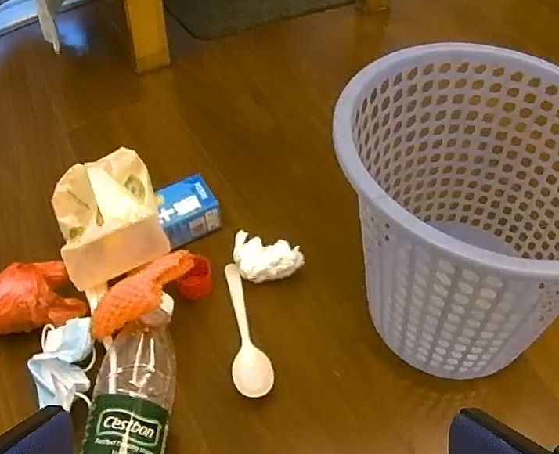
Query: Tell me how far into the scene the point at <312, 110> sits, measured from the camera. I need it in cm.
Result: About 73.8 cm
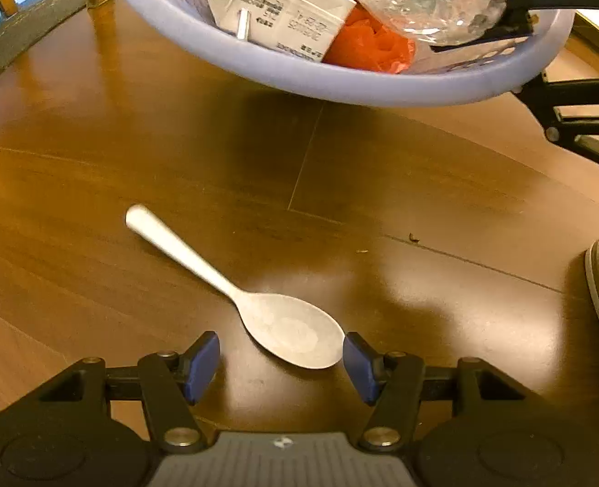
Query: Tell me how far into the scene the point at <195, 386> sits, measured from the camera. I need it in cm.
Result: About 9.8 cm
